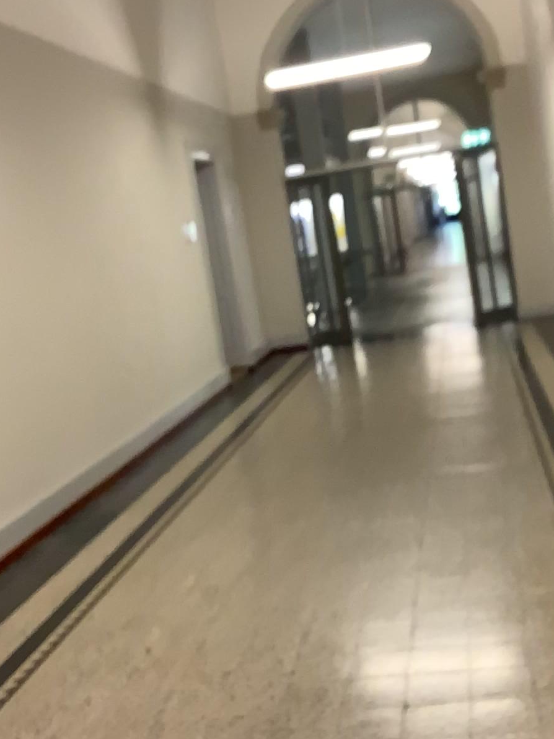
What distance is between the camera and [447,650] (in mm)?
3404

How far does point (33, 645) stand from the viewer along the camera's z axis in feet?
13.3

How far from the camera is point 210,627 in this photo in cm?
396

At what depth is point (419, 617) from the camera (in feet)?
12.2

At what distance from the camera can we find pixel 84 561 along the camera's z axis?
502 centimetres

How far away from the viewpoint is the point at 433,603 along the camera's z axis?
382 centimetres

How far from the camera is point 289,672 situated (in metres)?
3.43
